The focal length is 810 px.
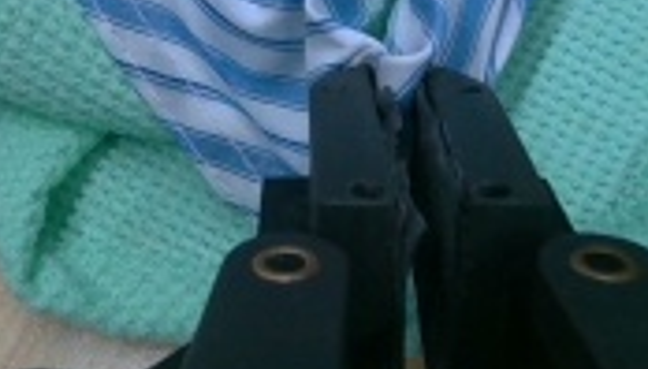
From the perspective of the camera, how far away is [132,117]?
105 mm

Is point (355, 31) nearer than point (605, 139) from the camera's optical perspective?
Yes

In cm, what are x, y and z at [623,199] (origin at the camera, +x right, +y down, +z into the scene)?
(4.4, 0.2, 12.1)

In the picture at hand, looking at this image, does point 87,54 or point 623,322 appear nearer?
point 623,322

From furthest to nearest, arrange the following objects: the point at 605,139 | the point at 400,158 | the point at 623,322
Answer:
the point at 605,139 > the point at 400,158 > the point at 623,322

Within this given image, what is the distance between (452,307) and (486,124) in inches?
0.79

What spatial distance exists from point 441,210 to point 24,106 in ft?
0.220

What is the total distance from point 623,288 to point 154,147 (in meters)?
0.062

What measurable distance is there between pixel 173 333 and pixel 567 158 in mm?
64

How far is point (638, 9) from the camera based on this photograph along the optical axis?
12.9 centimetres

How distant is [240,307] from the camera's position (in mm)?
66

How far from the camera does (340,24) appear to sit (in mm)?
98

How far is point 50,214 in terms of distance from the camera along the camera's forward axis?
0.386 feet

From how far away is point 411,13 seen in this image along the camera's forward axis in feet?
0.323

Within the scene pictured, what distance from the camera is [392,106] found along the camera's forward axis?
95 millimetres

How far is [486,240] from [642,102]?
0.213 feet

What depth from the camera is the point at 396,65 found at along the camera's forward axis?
3.78 inches

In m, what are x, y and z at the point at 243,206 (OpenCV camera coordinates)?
(-0.010, 0.003, 0.101)

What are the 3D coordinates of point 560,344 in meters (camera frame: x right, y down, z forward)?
(0.019, 0.012, 0.066)

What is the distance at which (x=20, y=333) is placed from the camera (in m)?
0.116

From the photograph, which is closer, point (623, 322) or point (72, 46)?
point (623, 322)

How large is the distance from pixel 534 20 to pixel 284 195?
64 millimetres

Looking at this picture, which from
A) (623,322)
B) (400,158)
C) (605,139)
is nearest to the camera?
(623,322)
